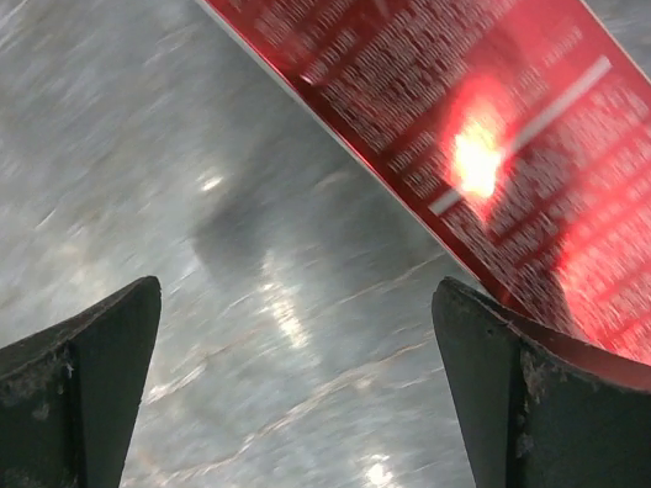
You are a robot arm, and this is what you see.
### please estimate depth for the spot at 591,450
Give it in centimetres.
7.3

### please estimate depth for the spot at 323,260
Give it in centimetres.
16.8

### please estimate depth for the spot at 350,260
Give it in centimetres.
16.7

### please estimate depth for the spot at 138,252
Give it in centimetres.
17.3

### please estimate depth for the spot at 125,121
Give it in centimetres.
15.8

### please estimate depth for the spot at 388,201
Give it in centimetres.
15.9

### Give an estimate of the distance between the spot at 591,450 and the spot at 388,201. Give it in centimetres.
9.8

### Based on this photo, what's the distance between the spot at 138,252 and the spot at 323,260 in centimetres?
6.8

